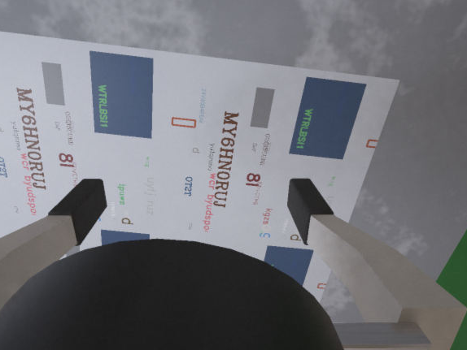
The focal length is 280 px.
Q1. The gripper tips — how far from the sheet of paper located at [159, 143]? Give it in m.
A1. 0.070

Q2. Is pixel [380, 5] at a distance of less than 0.06 m from the tips of the gripper fingers?
A2. No

Q3. Q: in the end effector's frame, how should the end effector translate to align with pixel [362, 114]? Give it in m. Positive means right and down.
A3. [0.105, -0.024]

Q4. I'm trying to aim at pixel [50, 101] — tell me the sideways and up/down shift. Give it in m. Use signs: + is right and down.
A4. [-0.098, -0.033]

